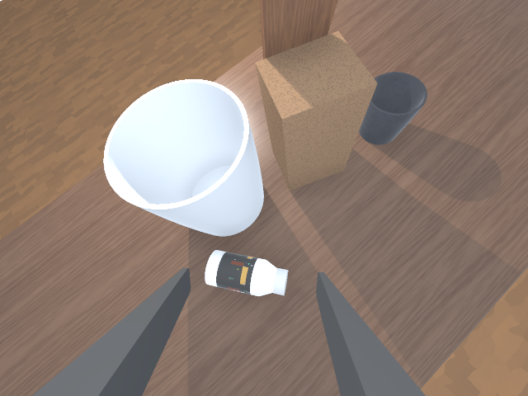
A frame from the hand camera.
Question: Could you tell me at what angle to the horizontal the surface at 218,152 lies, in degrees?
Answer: 85°.

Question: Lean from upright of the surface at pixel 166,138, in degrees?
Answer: 3°.

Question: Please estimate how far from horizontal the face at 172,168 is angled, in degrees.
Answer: 86°.

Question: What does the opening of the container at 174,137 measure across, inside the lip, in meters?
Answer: 0.130 m.

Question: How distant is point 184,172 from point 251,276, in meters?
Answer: 0.179 m.

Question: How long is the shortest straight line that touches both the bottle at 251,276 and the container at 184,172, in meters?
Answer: 0.021 m.

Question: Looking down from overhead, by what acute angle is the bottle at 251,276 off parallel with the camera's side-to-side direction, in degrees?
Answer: 12°.

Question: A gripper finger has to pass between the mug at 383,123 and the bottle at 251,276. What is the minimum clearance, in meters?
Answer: 0.227 m.

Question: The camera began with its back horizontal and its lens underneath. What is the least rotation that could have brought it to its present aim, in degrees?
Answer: 22°.

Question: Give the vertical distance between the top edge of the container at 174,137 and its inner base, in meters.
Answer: 0.157 m.

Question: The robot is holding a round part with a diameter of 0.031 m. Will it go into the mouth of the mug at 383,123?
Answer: Yes.

